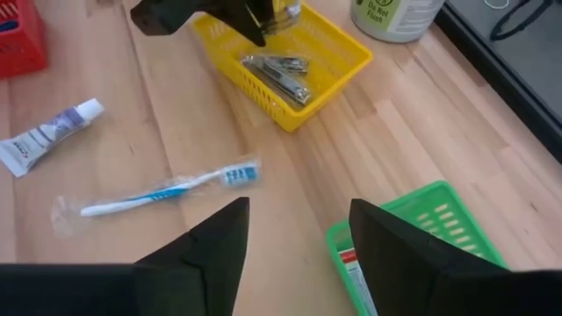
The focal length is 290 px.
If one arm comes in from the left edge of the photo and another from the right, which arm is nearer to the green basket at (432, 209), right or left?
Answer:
right
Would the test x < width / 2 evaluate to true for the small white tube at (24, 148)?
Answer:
yes
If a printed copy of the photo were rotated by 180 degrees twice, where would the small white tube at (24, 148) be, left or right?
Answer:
left
